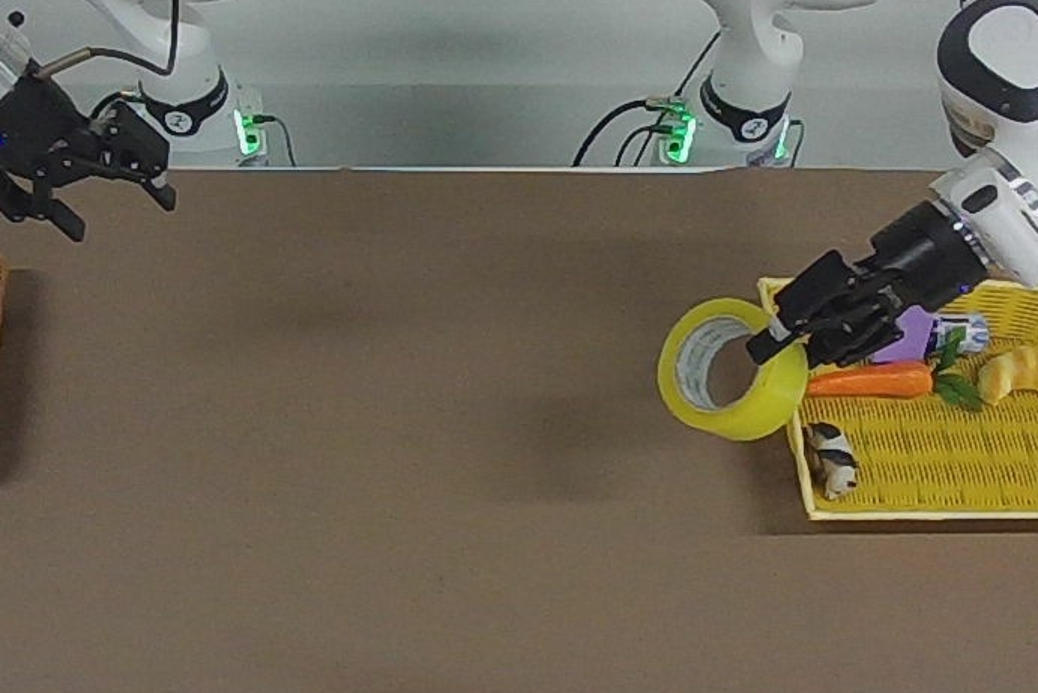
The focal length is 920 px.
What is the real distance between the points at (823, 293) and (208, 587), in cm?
62.1
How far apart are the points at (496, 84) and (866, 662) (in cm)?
138.0
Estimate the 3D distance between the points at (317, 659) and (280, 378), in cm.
32.3
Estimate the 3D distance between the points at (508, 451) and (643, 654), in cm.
24.7
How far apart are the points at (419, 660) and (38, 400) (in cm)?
51.4
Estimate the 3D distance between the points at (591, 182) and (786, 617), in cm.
60.8
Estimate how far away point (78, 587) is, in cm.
90.0
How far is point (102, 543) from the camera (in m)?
0.93
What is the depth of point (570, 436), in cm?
100.7
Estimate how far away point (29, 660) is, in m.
0.86
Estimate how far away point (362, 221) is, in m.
1.20
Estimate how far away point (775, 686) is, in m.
0.85
